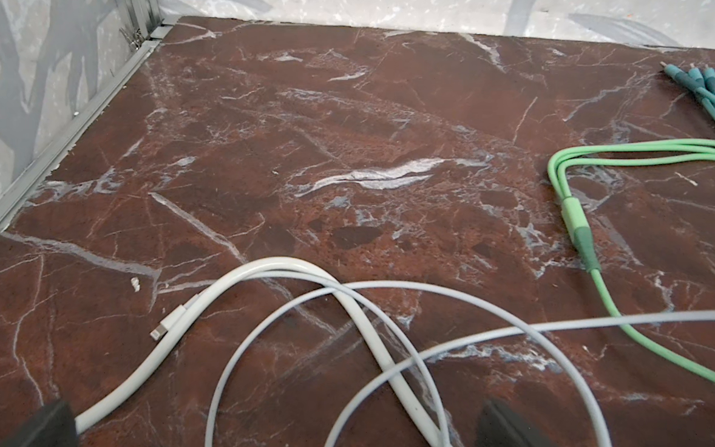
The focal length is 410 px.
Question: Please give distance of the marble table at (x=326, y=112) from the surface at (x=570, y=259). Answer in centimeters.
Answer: I get 17.3 cm.

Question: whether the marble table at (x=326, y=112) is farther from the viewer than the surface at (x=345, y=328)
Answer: yes

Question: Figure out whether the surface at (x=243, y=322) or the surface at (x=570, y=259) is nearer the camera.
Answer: It's the surface at (x=243, y=322).

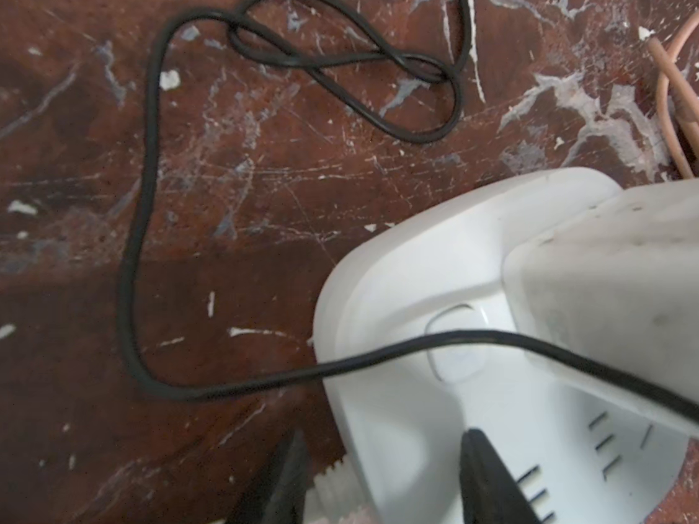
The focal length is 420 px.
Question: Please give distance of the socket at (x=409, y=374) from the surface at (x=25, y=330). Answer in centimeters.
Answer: I get 8.7 cm.

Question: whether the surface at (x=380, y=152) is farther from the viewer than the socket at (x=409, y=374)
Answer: yes

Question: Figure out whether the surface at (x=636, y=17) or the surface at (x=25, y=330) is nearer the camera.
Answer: It's the surface at (x=25, y=330).

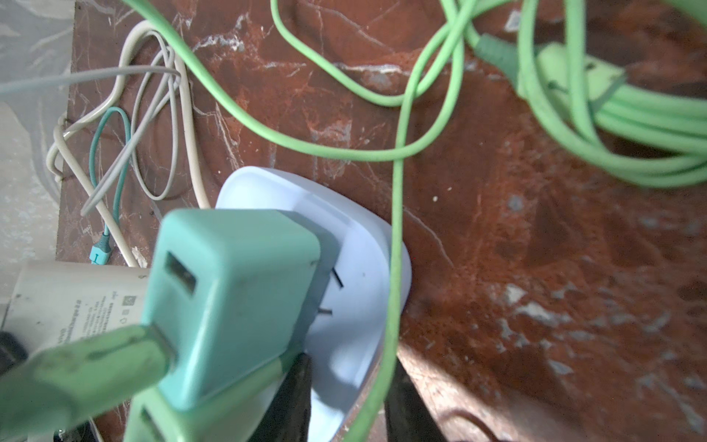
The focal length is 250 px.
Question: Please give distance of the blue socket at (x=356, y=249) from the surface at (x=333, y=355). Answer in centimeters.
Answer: I get 3.7 cm.

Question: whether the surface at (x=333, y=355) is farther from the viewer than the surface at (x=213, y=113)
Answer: no

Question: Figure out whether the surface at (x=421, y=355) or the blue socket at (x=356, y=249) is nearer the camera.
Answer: It's the blue socket at (x=356, y=249).

